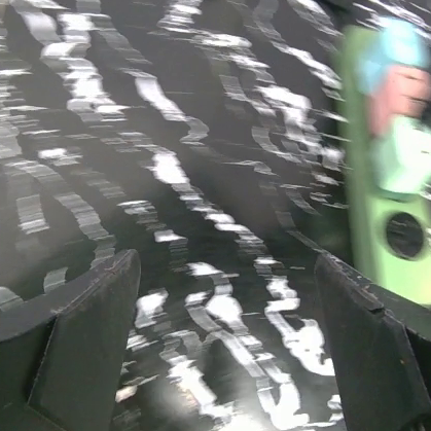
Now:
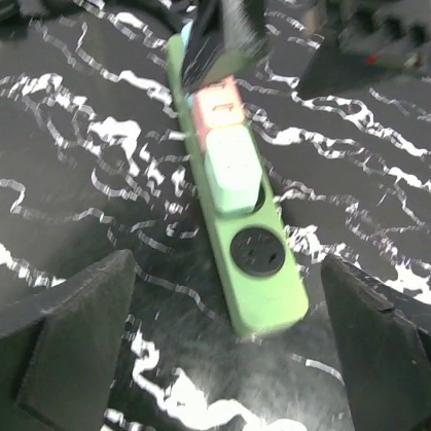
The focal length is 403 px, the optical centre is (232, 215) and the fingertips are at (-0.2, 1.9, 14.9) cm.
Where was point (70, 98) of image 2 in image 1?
[248, 60]
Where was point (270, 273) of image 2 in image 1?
[413, 256]
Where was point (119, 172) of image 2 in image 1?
[277, 133]
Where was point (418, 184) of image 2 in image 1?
out of view
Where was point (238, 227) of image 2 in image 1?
[395, 209]
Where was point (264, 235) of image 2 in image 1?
[413, 223]
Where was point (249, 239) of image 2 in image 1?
[401, 222]
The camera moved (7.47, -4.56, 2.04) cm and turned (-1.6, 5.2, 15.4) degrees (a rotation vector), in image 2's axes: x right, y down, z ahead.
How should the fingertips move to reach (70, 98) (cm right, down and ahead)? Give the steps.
Match in image 1: (248, 60)
Lens distortion: small
With the camera's turn undone = (248, 60) rotated by (1.6, -5.2, -15.4) degrees = (168, 52)
Shift in x = 168 − 70 = 98 px
Pixels from centre = 168 − 232 = -64 px
Depth = (focal length × move right − pixels from centre × move ahead) / shift = (403 × 7.47 − (-64) × 2.04) / 98 = (3010.41 − (-130.56)) / 98 = 3140.97 / 98 = 32.1 cm
Right of the camera ≈ -13.0 cm
Down from the camera ≈ -9.4 cm
Offset = (right, down, depth) − fingertips = (-13.0, -9.4, 32.1) − (-0.2, 1.9, 14.9) = (-12.8, -11.3, 17.2) cm
Between the fingers? no
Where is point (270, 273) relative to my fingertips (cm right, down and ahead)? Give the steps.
Match in image 1: (413, 256)
Lens distortion: small
With the camera's turn undone = (413, 256) rotated by (1.6, -5.2, -15.4) degrees = (374, 201)
Shift in x = 374 − 270 = 104 px
Pixels from centre = 374 − 232 = 142 px
Depth = (focal length × move right − pixels from centre × move ahead) / shift = (403 × 7.47 − 142 × 2.04) / 104 = (3010.41 − 289.68) / 104 = 2720.73 / 104 = 26.2 cm
Right of the camera = (x − centre x) × depth / focal length = (270 − 232) × 26.2 / 403 = 2.5 cm
Down from the camera = (y − centre y) × depth / focal length = (273 − 215) × 26.2 / 403 = 3.8 cm
Offset = (right, down, depth) − fingertips = (2.5, 3.8, 26.2) − (-0.2, 1.9, 14.9) = (2.7, 1.9, 11.3) cm
Between the fingers? no
